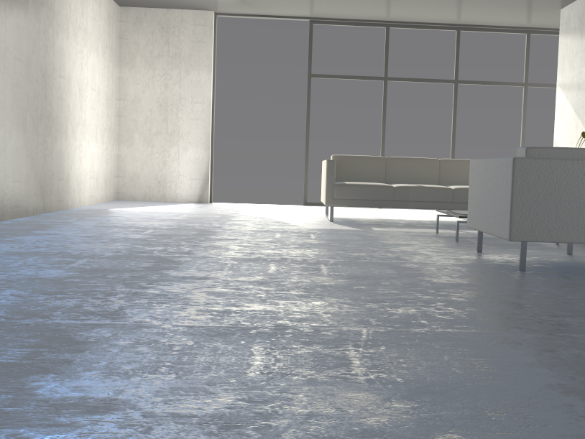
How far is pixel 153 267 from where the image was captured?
3079mm

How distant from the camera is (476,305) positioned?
7.91 ft

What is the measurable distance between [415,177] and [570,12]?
2768mm

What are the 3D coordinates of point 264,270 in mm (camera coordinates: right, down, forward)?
(-132, 246, 3087)

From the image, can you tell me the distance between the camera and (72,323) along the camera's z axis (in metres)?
1.98

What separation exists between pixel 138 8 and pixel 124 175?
2.16m

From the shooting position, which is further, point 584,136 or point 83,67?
point 83,67

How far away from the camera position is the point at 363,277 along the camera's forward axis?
296 cm

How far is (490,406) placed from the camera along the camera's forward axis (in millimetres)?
1362

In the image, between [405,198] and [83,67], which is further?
[83,67]

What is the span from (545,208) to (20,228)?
3.53m

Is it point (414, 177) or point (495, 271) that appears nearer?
point (495, 271)

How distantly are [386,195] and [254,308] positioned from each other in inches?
156

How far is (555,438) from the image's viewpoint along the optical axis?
3.94ft

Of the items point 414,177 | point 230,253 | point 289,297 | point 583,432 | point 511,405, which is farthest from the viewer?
point 414,177

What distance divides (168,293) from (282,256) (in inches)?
46.5

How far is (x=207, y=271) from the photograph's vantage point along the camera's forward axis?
9.91ft

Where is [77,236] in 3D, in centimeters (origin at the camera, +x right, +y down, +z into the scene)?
(-142, 11, 429)

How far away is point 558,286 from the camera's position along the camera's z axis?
9.42 ft

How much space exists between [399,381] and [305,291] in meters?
1.10

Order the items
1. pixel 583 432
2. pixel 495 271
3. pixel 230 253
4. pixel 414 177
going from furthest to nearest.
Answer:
pixel 414 177 → pixel 230 253 → pixel 495 271 → pixel 583 432

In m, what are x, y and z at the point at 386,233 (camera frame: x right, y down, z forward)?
(0.76, 0.11, 5.13)

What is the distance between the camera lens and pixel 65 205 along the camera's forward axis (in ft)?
21.5
